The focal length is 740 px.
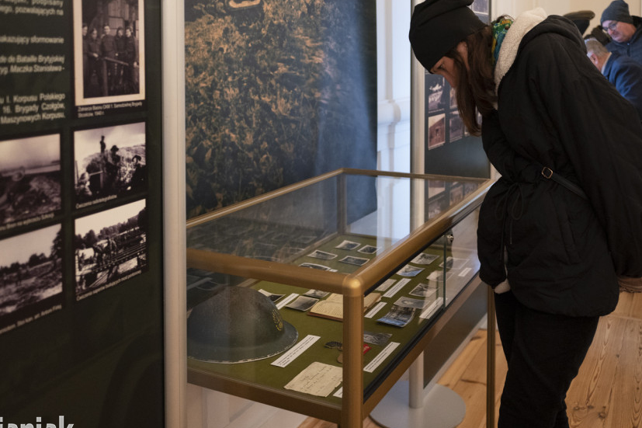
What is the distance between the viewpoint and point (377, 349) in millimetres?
1784

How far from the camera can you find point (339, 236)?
6.79 feet

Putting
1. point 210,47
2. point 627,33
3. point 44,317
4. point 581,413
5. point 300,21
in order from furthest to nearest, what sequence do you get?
point 627,33
point 581,413
point 300,21
point 210,47
point 44,317

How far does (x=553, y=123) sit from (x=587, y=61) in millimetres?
164

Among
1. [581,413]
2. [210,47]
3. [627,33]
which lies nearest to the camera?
[210,47]

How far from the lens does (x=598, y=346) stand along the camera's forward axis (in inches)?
152

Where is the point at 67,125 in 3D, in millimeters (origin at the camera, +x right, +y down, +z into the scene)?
(-436, -152, 1272)

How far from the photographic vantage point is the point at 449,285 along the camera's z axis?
228 centimetres

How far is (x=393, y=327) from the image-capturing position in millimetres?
1879

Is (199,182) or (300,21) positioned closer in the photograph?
(199,182)

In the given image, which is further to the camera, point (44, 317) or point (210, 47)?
point (210, 47)

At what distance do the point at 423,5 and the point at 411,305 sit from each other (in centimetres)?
79

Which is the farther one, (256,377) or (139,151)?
(256,377)

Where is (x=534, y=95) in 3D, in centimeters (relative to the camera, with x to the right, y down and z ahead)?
(51, -28, 176)

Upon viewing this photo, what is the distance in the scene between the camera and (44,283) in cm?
128

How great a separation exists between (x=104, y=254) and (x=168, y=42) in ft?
1.37

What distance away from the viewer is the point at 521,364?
1.94m

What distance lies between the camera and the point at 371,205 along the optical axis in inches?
95.3

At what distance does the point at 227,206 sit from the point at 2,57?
1.12 meters

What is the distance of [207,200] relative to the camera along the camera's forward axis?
2.14 meters

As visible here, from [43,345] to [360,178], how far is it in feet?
5.20

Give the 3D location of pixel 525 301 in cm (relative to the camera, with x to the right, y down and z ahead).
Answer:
(52, 22, 187)

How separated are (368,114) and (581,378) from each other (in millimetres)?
1620
